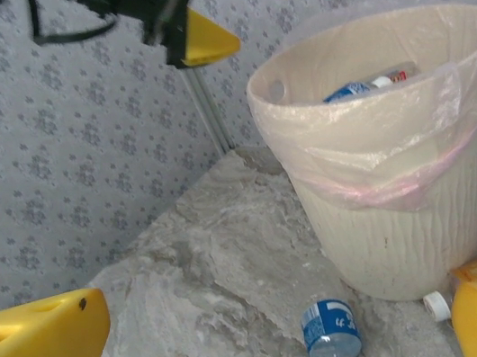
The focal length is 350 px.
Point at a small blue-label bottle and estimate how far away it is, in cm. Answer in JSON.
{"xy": [332, 340], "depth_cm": 38.2}
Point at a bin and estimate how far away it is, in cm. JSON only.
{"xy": [386, 165], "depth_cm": 30.2}
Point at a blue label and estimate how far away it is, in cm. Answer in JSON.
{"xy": [328, 317], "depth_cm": 39.6}
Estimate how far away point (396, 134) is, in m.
0.28
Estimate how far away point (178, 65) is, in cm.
34.7
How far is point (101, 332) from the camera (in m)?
0.09
